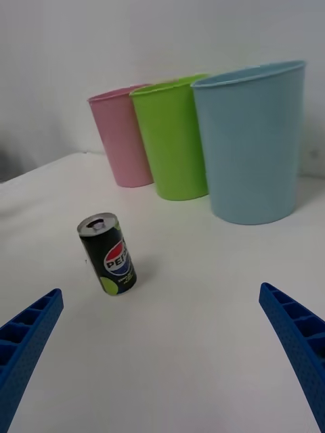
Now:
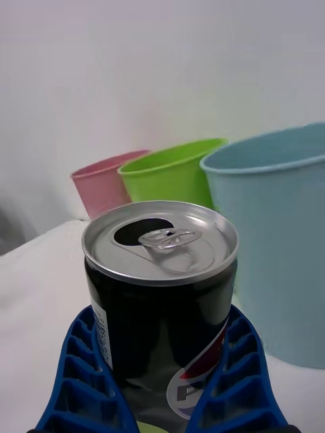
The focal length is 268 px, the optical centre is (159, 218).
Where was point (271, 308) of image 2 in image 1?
[227, 183]
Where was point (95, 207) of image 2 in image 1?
[107, 126]
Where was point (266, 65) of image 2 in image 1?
[247, 16]
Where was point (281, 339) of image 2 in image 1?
[232, 206]
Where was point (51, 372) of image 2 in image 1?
[76, 236]
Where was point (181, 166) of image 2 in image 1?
[176, 89]
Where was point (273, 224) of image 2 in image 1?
[230, 121]
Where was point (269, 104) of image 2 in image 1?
[247, 49]
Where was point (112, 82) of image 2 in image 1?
[122, 20]
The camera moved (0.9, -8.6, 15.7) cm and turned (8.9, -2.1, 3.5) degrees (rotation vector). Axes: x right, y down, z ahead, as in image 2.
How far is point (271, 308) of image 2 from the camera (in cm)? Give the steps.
Match in image 1: (227, 183)
Lens distortion: small
Corrected for the turn = (227, 183) rotated by (-8.9, 2.1, -3.5) degrees = (236, 220)
Disparity in y = 220 - 308 = -88 px
Pixels from centre = 220 - 218 = 2 px
Depth = (focal length × move down - pixels from centre × move ahead) / disparity = (268 × (-8.6) - 2 × 15.7) / (-88) = (-2304.8 - 31.4) / (-88) = -2336.2 / (-88) = 26.5 cm
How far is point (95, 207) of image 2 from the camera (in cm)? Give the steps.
Match in image 1: (107, 126)
Lens distortion: small
Corrected for the turn = (107, 126) rotated by (-8.9, 2.1, -3.5) degrees = (115, 174)
Disparity in y = 174 - 207 = -33 px
Pixels from centre = 174 - 218 = -44 px
Depth = (focal length × move down - pixels from centre × move ahead) / disparity = (268 × (-8.6) - (-44) × 15.7) / (-33) = (-2304.8 - (-690.8)) / (-33) = -1614 / (-33) = 48.9 cm
